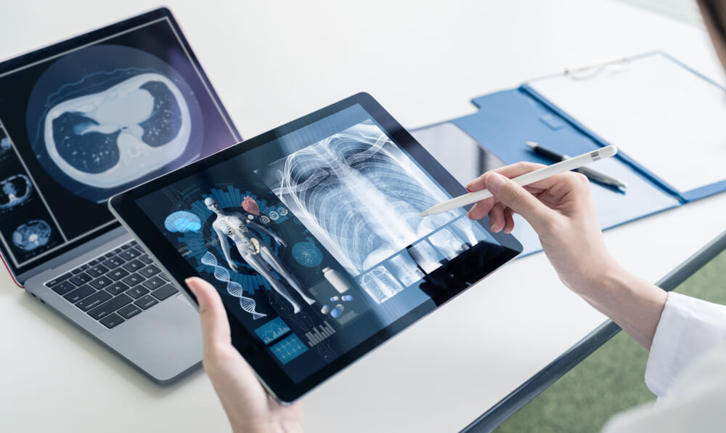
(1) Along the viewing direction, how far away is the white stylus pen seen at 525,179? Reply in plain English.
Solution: The white stylus pen seen at 525,179 lies at roughly 68.9 cm from the camera.
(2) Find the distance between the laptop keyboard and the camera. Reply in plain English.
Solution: The camera depth at the laptop keyboard is 67.7 cm.
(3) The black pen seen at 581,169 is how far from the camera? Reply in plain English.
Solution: The distance from the camera to the black pen seen at 581,169 is 85.4 cm.
